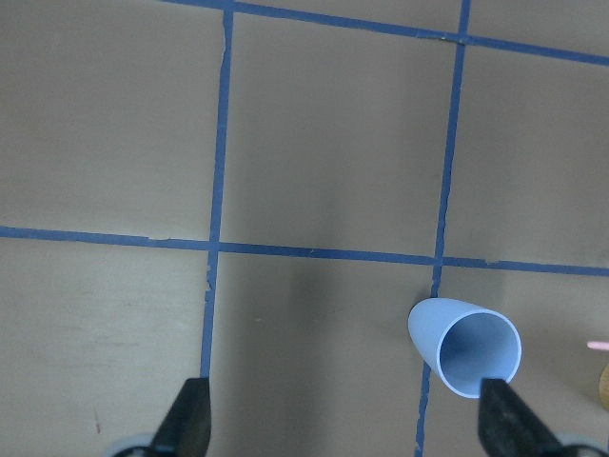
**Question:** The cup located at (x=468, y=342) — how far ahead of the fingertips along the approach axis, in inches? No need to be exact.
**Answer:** About 12 in along the axis.

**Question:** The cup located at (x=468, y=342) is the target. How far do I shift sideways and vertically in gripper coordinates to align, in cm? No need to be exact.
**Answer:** Shift 15 cm to the right and 9 cm down.

